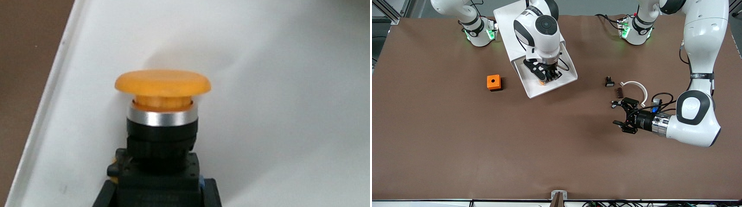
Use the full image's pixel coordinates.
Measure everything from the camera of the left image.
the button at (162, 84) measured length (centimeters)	4.5
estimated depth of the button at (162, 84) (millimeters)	164
